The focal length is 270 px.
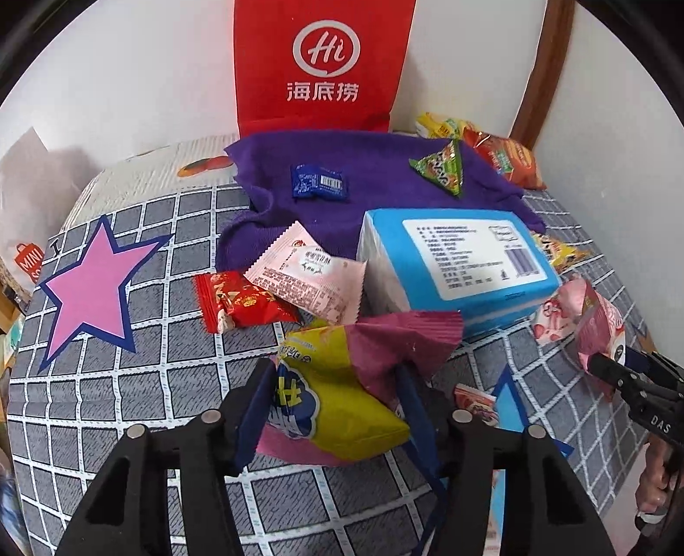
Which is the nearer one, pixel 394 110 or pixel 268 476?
pixel 268 476

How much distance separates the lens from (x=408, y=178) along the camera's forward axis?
32.0 cm

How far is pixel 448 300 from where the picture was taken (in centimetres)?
13.8

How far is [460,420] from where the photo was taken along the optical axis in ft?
0.225

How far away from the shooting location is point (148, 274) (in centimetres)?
18.7

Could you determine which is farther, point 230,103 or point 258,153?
point 230,103

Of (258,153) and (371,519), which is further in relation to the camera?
(258,153)

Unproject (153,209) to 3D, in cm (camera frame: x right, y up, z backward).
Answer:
(-20.3, 7.9, -23.1)

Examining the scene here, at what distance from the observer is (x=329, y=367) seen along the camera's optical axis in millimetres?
102

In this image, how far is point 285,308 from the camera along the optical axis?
0.551 feet

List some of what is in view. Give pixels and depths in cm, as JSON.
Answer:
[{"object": "crinkled yellow-and-magenta foil snack bag", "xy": [340, 386], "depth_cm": 10.1}, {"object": "blue rectangular tissue pack", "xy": [462, 264], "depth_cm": 15.5}]

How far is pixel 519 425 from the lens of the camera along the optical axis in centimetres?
14.3

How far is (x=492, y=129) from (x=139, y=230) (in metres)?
0.766

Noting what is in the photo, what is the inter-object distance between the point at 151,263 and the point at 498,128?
78.6cm

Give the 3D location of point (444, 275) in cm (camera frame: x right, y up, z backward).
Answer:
(6.0, 0.2, -14.8)

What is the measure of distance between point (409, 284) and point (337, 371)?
65mm

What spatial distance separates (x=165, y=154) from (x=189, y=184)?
138mm

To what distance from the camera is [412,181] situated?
1.042 ft
